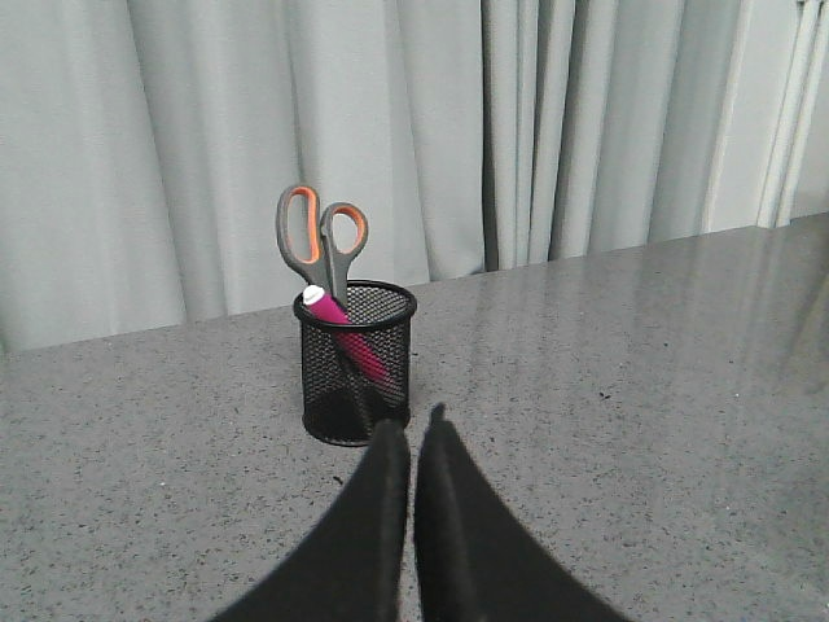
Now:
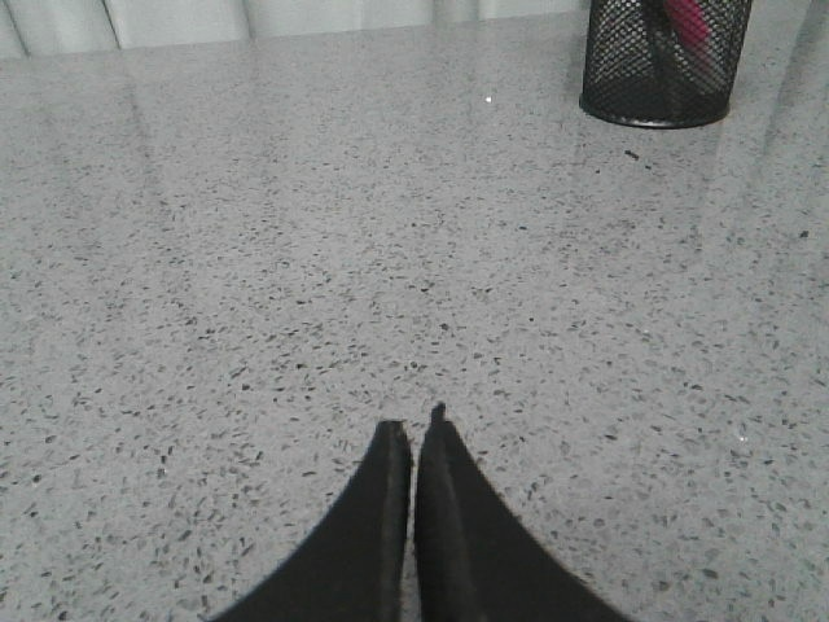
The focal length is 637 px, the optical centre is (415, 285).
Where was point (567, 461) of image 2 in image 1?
out of view
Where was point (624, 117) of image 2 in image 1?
[334, 437]
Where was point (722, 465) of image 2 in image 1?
out of view
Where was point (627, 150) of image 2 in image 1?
[335, 476]
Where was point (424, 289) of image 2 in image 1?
out of view
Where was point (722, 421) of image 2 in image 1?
out of view
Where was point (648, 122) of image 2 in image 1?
[350, 442]
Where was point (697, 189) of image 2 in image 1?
hidden
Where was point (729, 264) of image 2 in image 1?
hidden
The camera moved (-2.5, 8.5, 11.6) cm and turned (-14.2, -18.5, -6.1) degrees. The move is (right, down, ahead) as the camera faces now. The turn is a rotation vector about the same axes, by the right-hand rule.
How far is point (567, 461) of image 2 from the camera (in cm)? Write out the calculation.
In image 1: out of view, so can't triangulate
Depth by eye ≈ 16.6 cm
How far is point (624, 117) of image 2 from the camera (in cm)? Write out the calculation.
In image 1: (334, 437)
Lens distortion: small
Without the rotation = (334, 437) rotated by (14.2, 18.5, 6.1) degrees = (535, 278)
Disparity in y = 278 − 117 = 161 px
Pixels from centre = 278 − 285 = -7 px
Depth = (focal length × move down − pixels from centre × move ahead) ÷ disparity = (637 × 8.5 − (-7) × 11.6) ÷ 161 = (5414.5 − (-81.2)) ÷ 161 = 5495.7 ÷ 161 = 34.1 cm
